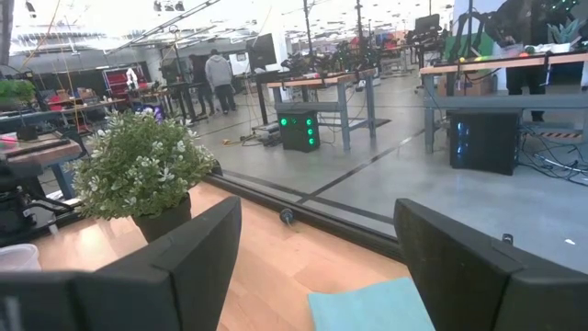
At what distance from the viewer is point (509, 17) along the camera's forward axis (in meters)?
2.197

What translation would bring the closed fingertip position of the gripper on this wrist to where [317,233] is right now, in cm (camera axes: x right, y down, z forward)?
(2.7, 8.5, 33.8)

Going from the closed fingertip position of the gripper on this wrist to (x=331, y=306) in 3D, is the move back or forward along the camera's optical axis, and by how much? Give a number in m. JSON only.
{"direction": "forward", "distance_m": 0.187}

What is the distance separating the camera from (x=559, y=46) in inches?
76.39

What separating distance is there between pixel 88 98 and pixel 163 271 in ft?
14.578

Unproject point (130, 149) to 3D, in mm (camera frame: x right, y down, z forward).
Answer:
(-204, -20, 373)

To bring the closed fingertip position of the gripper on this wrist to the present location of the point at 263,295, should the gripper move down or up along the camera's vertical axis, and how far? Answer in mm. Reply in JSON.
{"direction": "down", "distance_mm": 133}

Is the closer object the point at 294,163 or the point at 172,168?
the point at 172,168

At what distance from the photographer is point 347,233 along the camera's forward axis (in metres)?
0.417

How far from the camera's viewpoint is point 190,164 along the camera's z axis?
414 millimetres

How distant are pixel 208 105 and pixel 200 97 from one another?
139 millimetres

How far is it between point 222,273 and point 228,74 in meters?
3.953

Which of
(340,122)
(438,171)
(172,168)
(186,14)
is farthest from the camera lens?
(186,14)

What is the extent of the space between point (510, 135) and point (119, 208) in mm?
2504

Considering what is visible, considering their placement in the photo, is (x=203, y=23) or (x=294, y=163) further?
(x=203, y=23)

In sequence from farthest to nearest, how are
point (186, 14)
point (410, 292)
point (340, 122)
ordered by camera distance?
1. point (186, 14)
2. point (340, 122)
3. point (410, 292)

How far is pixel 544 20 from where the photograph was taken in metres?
2.038

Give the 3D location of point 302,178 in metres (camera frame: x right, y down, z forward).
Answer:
(0.092, 0.125, 2.734)

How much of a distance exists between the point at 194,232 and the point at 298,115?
3.088m

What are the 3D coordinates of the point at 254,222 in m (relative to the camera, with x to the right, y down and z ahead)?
(-0.066, 0.099, 0.513)

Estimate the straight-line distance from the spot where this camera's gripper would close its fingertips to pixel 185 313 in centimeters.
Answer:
5.9

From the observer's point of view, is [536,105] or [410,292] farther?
[536,105]

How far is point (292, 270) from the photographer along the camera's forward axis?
377mm

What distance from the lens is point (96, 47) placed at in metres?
3.550

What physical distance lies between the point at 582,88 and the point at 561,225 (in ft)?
3.695

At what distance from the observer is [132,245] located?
0.502 m

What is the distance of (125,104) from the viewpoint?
3.780 meters
